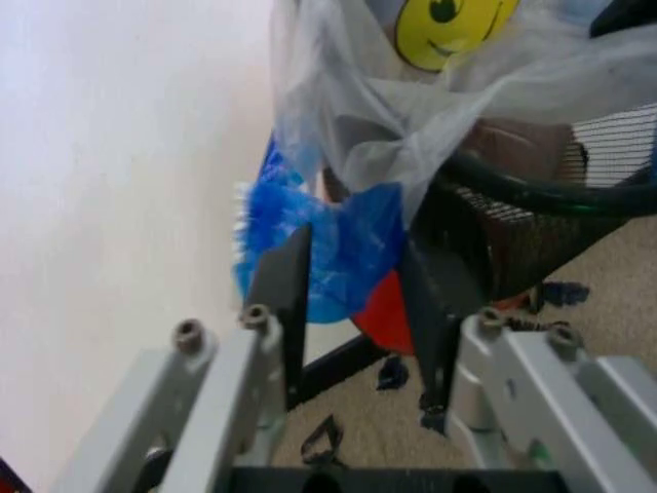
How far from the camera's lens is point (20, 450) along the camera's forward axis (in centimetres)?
53.5

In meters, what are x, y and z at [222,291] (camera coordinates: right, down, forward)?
(-0.158, 0.050, 0.505)

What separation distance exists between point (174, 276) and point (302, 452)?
27.6cm

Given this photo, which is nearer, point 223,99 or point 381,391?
point 223,99

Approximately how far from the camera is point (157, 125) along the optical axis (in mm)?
429

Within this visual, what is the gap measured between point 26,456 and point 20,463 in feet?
0.054

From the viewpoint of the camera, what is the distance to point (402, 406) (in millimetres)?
492

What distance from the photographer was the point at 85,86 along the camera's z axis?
15.94 inches

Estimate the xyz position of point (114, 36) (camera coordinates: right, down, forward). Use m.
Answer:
(-0.254, -0.189, 0.395)

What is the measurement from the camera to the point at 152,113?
42.4 centimetres

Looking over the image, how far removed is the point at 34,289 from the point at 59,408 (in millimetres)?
159

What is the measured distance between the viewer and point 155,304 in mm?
497

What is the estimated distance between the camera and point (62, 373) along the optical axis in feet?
1.664

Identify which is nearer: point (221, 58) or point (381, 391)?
point (221, 58)

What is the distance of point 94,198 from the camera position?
0.442 m

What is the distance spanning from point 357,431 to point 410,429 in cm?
7.8
